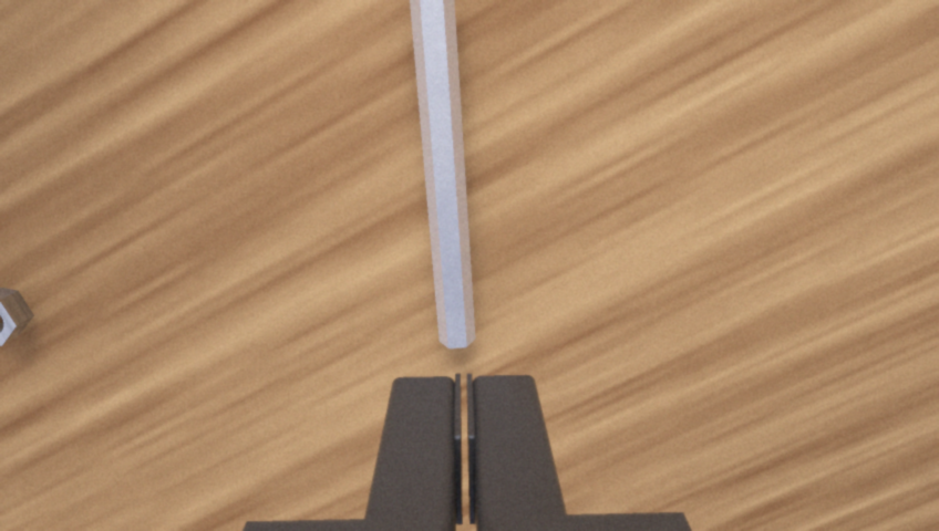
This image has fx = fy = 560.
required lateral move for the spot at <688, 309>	right
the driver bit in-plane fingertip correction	left by 0.4 centimeters, then up by 3.4 centimeters
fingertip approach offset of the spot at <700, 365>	5.5 centimeters
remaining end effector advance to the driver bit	4.7 centimeters
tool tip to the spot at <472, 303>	5.0 centimeters
